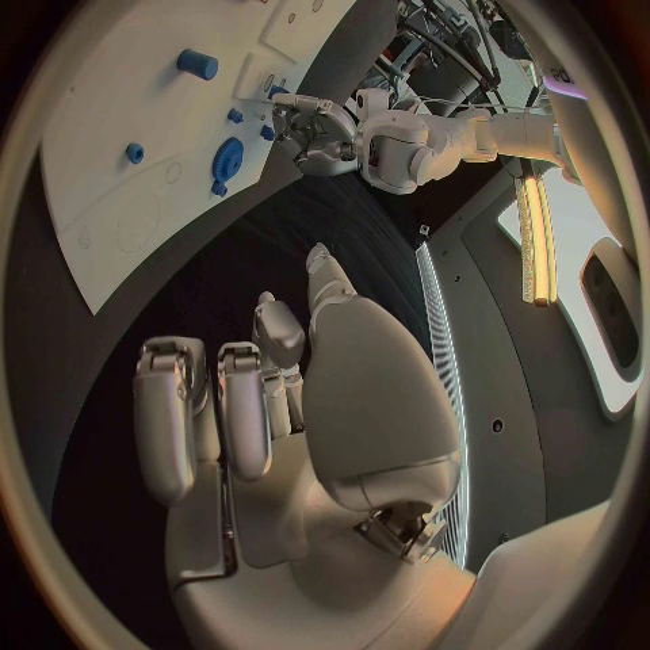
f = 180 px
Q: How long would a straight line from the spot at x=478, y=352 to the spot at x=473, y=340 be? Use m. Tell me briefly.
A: Straight line: 0.12 metres.
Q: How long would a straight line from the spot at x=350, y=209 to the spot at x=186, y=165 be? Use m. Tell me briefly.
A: Straight line: 1.61 metres.
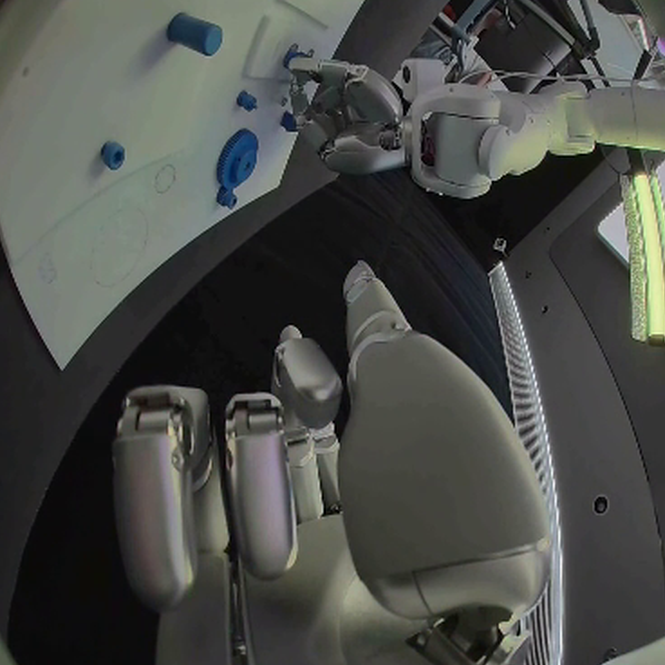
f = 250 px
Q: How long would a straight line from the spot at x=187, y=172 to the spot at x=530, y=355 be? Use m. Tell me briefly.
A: Straight line: 2.11 metres.
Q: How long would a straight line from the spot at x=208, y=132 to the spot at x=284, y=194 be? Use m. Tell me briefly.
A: Straight line: 0.31 metres.
